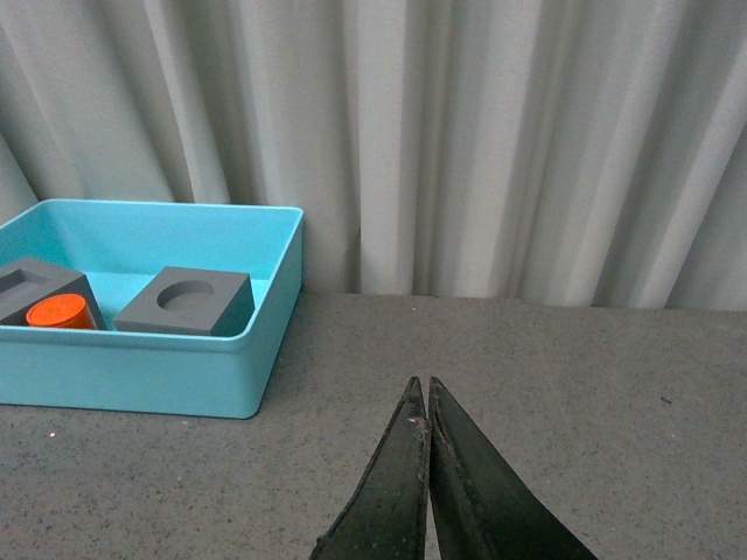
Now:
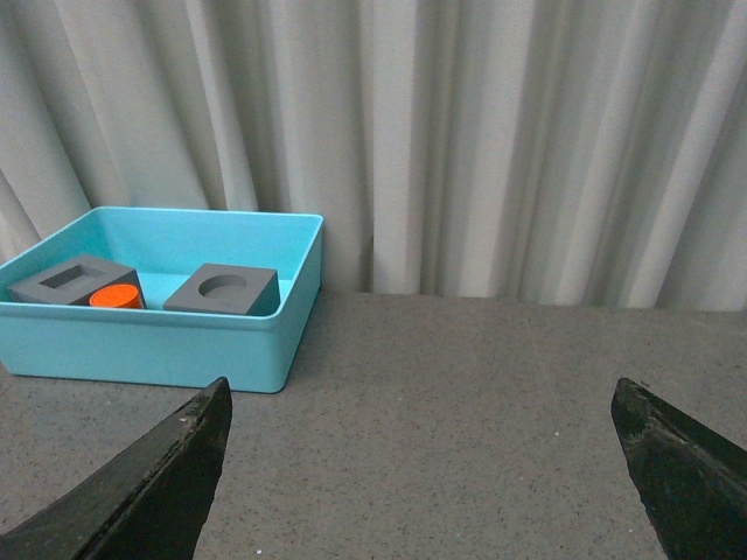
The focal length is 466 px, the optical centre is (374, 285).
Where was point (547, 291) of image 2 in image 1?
[554, 290]
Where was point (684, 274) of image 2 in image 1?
[702, 271]
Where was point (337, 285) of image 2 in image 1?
[321, 284]
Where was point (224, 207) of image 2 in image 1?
[191, 198]
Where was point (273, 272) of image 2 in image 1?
[245, 277]
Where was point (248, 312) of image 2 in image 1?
[213, 328]
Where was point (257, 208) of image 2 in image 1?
[228, 199]
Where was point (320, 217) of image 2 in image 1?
[300, 210]
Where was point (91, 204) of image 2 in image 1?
[38, 196]
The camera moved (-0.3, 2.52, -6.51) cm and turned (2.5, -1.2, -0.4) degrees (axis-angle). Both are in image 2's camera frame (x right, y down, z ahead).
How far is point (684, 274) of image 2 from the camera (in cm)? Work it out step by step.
Match in image 1: (702, 271)
Lens distortion: small
Corrected for the turn = (702, 271) rotated by (-2.5, 1.2, 0.4) degrees = (717, 294)
Parallax in x = 717 − 684 = 33 px
Pixels from centre = 717 − 374 = 343 px
Depth = (focal length × move right − pixels from centre × move ahead) / parallax = (466 × (-0.3) − 343 × (-6.51)) / 33 = (-139.8 − (-2232.93)) / 33 = 2093.13 / 33 = 63.4 cm
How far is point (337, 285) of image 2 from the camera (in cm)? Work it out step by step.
Match in image 1: (321, 284)
Lens distortion: small
Corrected for the turn = (321, 284) rotated by (-2.5, 1.2, 0.4) degrees = (331, 304)
Parallax in y = 304 − 285 = 19 px
Pixels from centre = 304 − 285 = 19 px
Depth = (focal length × move down − pixels from centre × move ahead) / parallax = (466 × 2.52 − 19 × (-6.51)) / 19 = (1174.32 − (-123.69)) / 19 = 1298.01 / 19 = 68.3 cm
